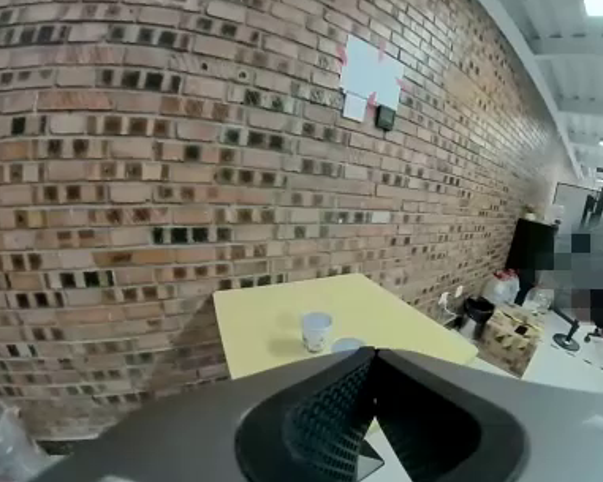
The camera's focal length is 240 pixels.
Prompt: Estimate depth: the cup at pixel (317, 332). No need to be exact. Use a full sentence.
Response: The distance from the camera to the cup at pixel (317, 332) is 52 centimeters.

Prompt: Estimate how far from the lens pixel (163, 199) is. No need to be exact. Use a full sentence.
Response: Along the camera's viewing axis, pixel (163, 199) is 67 centimeters out.

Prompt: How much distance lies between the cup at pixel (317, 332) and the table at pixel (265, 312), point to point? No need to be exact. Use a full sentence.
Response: As the crow flies, the cup at pixel (317, 332) to the table at pixel (265, 312) is 25 centimeters.

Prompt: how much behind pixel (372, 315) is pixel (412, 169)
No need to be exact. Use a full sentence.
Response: Behind pixel (372, 315), at a greater camera distance, sits pixel (412, 169), by 30 centimeters.

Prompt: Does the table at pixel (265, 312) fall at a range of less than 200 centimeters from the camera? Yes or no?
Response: Yes.

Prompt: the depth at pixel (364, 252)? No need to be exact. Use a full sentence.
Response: The distance between the lens and pixel (364, 252) is 105 centimeters.

